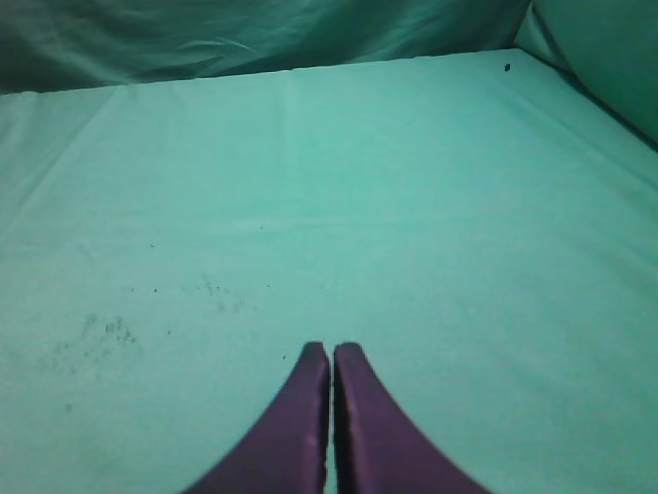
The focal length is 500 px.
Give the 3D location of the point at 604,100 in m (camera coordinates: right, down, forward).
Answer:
(0.255, -0.120, 0.477)

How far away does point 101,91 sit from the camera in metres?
0.64

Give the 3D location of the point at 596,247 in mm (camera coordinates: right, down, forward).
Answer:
(173, 12, 332)

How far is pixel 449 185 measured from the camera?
40.2cm

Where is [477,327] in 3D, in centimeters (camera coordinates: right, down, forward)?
(8.3, 5.6, 28.9)

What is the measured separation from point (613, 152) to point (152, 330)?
0.38 m

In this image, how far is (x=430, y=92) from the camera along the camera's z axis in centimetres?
54.1

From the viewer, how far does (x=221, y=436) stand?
0.821ft

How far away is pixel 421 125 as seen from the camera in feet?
1.59

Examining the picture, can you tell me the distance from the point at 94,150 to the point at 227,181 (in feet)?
0.56

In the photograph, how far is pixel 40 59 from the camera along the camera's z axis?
654 millimetres

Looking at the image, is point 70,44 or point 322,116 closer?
point 322,116

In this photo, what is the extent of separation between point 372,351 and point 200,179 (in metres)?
0.24

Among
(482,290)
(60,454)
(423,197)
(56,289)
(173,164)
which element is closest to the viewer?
(60,454)

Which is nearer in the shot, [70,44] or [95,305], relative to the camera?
[95,305]

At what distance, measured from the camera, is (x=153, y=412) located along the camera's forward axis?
26.5cm

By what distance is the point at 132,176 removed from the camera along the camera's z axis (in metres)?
0.46

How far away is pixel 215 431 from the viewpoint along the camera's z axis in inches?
9.94

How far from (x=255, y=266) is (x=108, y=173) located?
0.21 metres

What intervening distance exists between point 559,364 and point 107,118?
1.703ft

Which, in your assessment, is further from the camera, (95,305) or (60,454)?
(95,305)

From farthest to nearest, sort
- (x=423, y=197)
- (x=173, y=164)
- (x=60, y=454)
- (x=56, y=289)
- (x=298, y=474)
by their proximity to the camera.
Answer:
(x=173, y=164) > (x=423, y=197) > (x=56, y=289) > (x=60, y=454) > (x=298, y=474)

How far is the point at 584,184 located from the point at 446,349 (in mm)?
196
